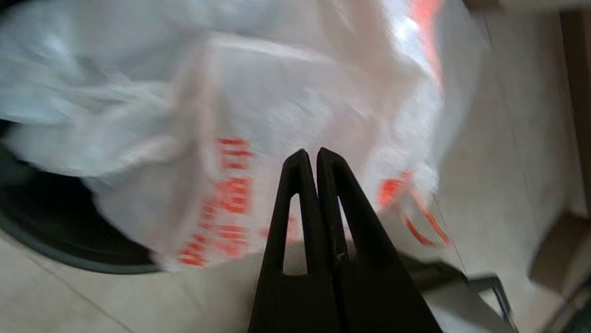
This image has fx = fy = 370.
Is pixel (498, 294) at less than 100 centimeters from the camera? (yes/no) yes
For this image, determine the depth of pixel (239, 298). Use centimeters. Roughly 65.2 centimeters.
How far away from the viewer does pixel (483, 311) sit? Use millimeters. It's roughly 595 millimeters from the lens.
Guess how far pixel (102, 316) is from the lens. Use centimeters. The camera is 53.1 centimeters from pixel (102, 316).
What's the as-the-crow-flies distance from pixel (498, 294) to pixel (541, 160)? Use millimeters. Close to 544 millimeters.
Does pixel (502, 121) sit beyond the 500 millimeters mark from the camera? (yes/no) yes
